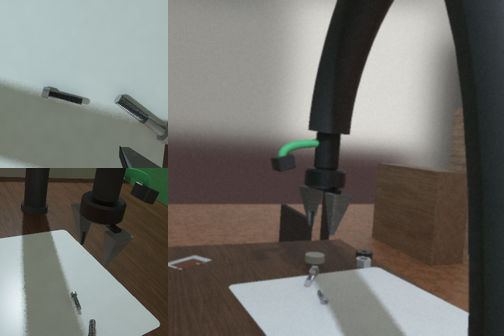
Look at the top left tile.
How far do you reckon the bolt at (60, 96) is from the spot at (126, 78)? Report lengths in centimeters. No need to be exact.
8
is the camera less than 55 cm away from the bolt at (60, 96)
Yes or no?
yes
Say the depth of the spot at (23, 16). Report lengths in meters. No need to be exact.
0.21
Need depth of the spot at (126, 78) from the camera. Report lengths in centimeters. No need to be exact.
24
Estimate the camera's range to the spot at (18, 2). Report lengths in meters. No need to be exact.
0.21
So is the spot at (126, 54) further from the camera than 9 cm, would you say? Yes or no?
yes
